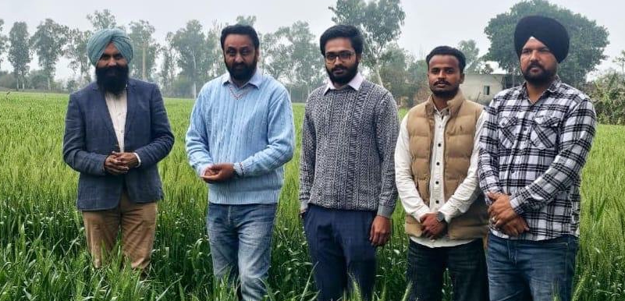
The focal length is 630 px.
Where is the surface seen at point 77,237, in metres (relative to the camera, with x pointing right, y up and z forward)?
(-1.53, -0.57, 4.15)

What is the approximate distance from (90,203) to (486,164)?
2.07 meters

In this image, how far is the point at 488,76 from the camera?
1964 inches

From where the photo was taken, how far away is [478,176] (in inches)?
109

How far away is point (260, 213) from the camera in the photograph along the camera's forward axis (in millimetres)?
3238

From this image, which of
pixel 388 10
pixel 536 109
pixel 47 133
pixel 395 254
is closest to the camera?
pixel 536 109

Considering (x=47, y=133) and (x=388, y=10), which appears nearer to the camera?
(x=47, y=133)

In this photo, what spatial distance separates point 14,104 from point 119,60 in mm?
23139

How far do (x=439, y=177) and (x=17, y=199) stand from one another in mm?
3273

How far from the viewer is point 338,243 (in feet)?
10.3

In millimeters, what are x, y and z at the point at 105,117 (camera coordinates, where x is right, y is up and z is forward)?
(-1119, 179, 3452)

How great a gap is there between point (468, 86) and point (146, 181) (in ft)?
161

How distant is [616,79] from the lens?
3074 centimetres

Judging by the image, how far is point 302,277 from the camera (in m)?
3.95

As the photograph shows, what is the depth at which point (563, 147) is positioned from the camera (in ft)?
8.20

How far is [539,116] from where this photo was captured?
2571mm

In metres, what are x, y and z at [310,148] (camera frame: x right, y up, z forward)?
(-0.01, 0.01, 3.27)

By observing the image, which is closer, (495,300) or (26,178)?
(495,300)

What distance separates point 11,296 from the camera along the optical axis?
284 cm

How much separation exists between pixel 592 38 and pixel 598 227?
54.8 m

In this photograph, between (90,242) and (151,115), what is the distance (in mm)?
776

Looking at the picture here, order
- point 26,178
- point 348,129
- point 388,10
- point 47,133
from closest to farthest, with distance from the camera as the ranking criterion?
point 348,129 < point 26,178 < point 47,133 < point 388,10

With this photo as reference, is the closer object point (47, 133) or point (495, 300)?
point (495, 300)
